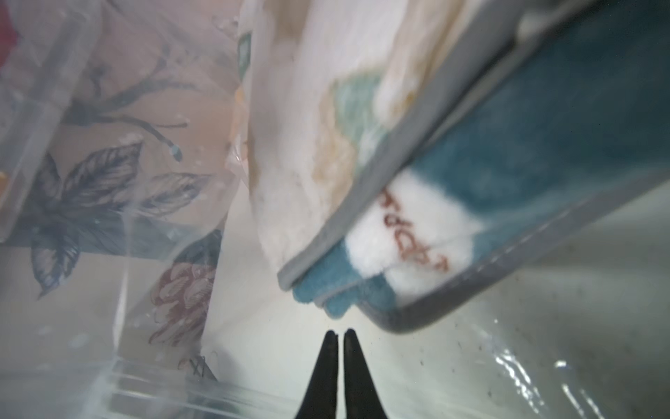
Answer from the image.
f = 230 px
sensor-to-spot at (228,375) distance: 13.9 inches
more remote of the spot at (410,352) and the spot at (110,245): The spot at (110,245)
distance camera to the spot at (404,237): 3.4 inches
camera-to-spot at (351,147) distance: 3.5 inches
the spot at (304,188) distance to camera: 4.6 inches
viewer distance to the spot at (333,59): 3.4 inches
estimated 3D distance, the spot at (351,147) to the spot at (410,352): 5.1 inches
